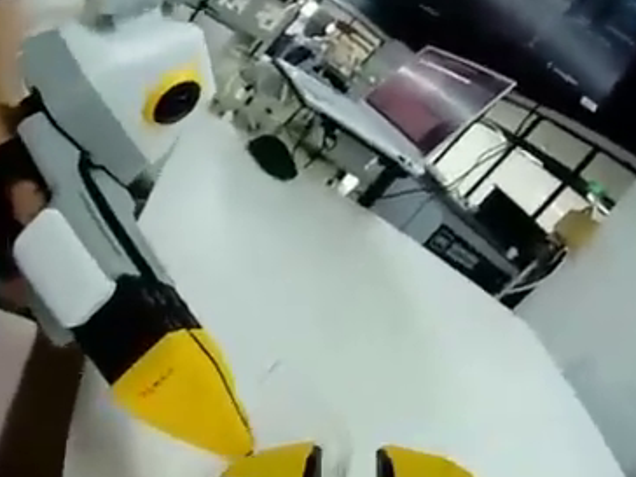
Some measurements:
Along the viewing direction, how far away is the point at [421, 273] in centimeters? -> 63.3 cm
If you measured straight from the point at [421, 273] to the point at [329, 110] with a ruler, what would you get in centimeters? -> 31.9 cm
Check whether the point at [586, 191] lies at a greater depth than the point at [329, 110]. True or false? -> true
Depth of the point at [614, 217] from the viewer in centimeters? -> 218.4 cm
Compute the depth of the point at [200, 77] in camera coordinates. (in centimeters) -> 13.8 cm
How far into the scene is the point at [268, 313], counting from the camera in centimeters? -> 27.7 cm
